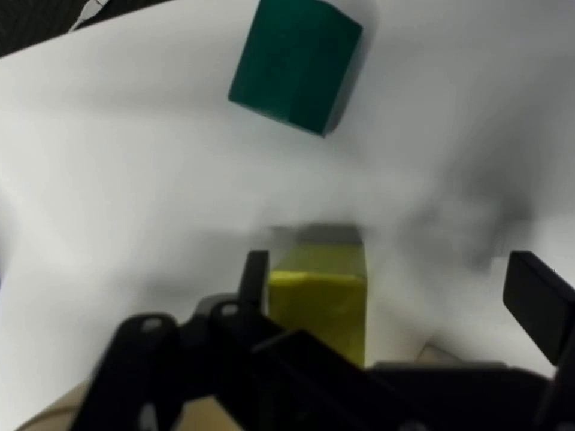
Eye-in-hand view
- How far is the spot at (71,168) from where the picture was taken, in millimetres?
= 202
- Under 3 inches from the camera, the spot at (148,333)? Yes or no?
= No.
